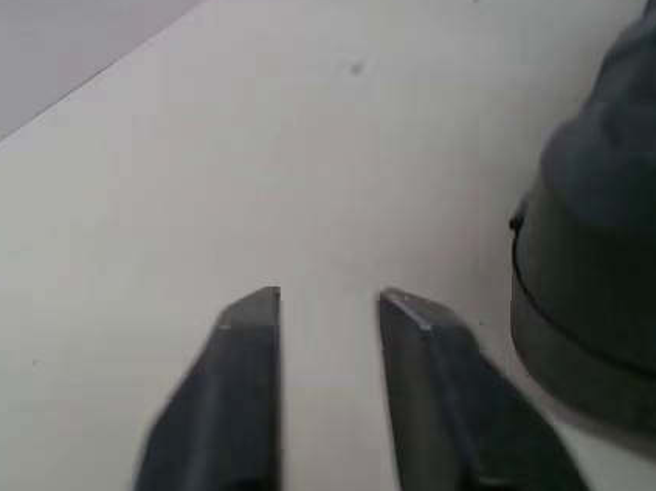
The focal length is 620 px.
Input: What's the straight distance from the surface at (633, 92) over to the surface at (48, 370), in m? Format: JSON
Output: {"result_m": 0.154}
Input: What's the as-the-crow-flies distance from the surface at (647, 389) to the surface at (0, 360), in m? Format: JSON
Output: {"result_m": 0.152}
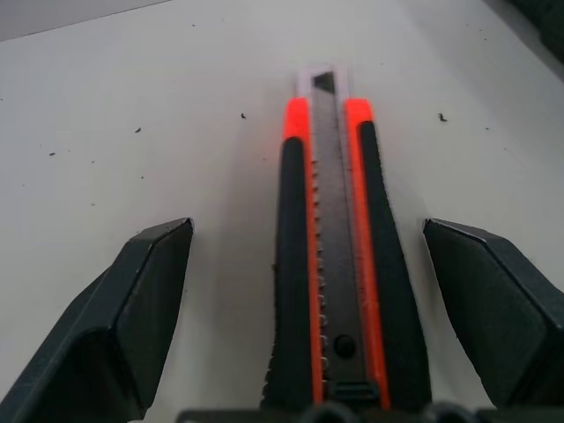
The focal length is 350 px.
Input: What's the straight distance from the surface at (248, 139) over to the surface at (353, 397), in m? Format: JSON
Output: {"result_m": 0.081}
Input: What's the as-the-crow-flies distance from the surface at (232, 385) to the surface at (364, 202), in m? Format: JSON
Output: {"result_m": 0.055}
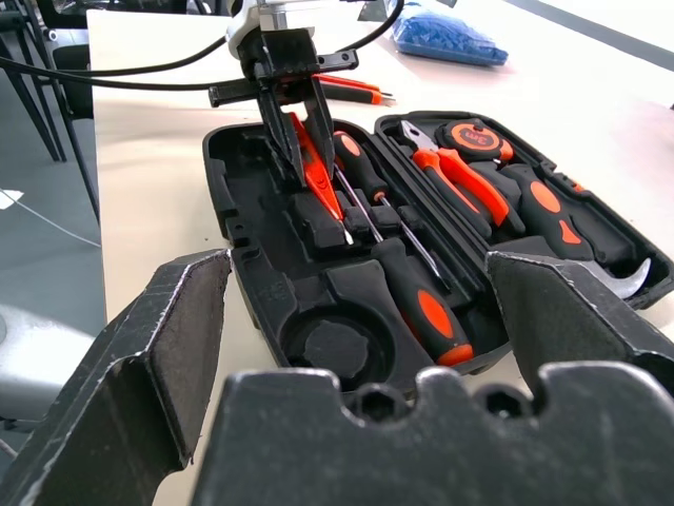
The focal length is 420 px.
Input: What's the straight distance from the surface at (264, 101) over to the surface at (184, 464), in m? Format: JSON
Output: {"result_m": 0.268}
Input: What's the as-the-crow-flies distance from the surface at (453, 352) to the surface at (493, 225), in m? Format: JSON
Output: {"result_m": 0.134}
